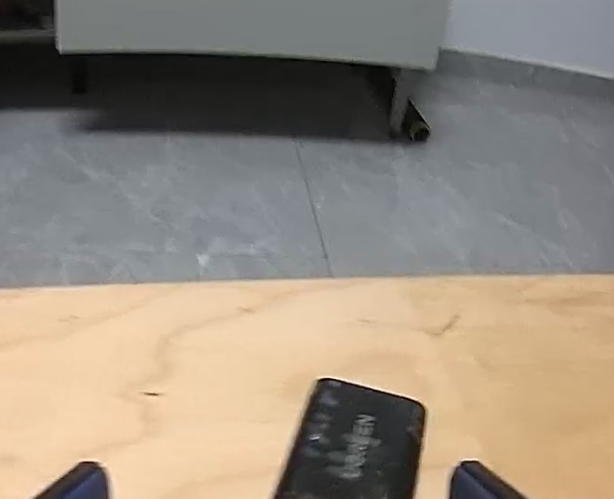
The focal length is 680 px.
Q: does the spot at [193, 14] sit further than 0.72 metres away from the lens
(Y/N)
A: Y.
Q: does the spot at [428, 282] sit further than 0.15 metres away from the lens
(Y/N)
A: Y.
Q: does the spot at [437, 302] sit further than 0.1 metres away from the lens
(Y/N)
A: Y.
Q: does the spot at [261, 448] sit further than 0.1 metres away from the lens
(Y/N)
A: Y.
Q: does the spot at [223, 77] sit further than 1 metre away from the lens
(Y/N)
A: Y.
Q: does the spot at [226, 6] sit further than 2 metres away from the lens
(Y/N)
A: N.
